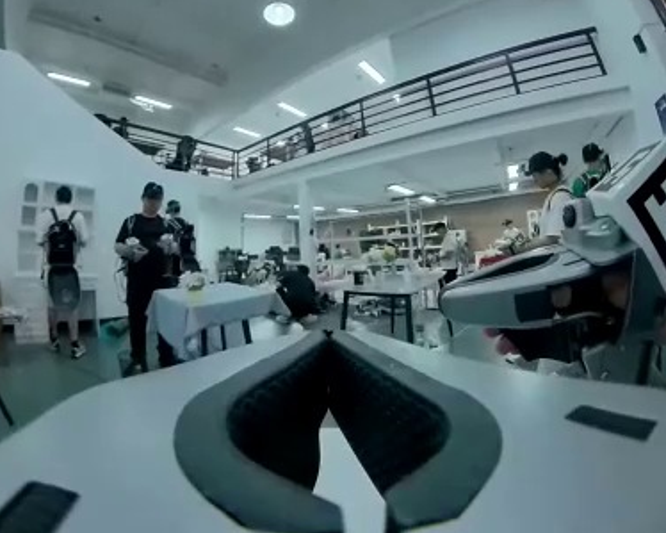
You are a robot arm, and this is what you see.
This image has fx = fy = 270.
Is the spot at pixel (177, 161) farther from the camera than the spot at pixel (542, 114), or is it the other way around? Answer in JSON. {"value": "spot at pixel (177, 161)"}
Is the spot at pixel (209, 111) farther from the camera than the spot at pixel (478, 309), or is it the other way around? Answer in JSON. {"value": "spot at pixel (209, 111)"}
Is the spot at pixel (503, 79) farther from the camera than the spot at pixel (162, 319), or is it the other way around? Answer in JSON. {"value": "spot at pixel (503, 79)"}
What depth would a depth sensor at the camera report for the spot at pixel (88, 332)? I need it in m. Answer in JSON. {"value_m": 2.88}
